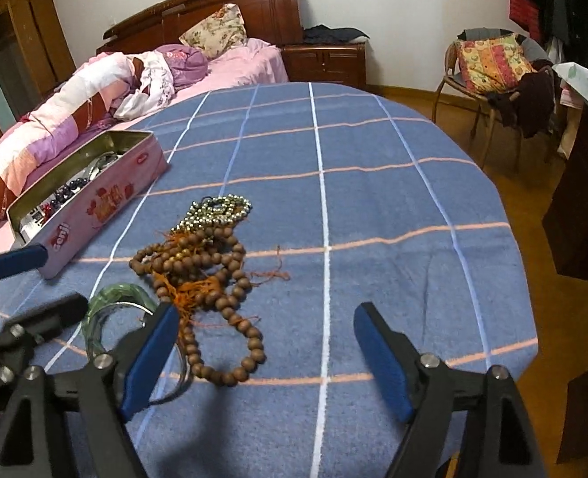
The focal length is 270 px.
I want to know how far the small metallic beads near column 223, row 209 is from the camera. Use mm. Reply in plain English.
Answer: Roughly 214 mm.
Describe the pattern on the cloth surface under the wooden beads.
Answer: It is blue with a grid of white, light blue and orange lines.
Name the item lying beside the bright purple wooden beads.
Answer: The wooden beads are brown, not purple; a green bangle lies beside them.
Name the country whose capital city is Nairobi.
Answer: Kenya
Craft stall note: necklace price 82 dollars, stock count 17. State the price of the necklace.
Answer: 82 dollars
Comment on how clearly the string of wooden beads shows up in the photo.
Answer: The wooden beads are fairly clear and well lit, with their individual round shapes easy to make out.
